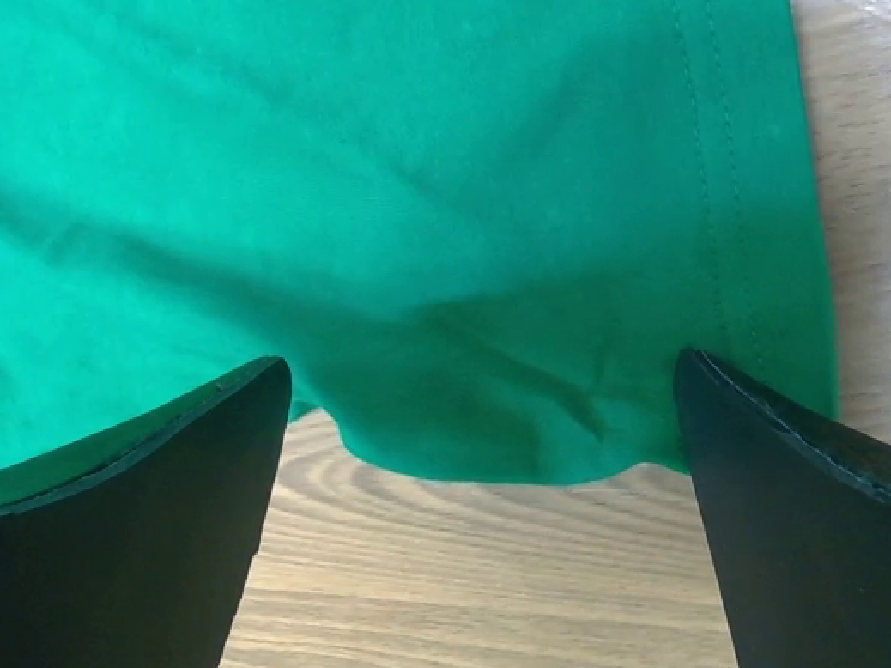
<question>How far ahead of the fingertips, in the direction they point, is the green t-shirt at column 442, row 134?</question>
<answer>4.3 cm</answer>
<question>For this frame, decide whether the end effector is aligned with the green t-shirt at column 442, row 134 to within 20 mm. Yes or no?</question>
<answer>no</answer>
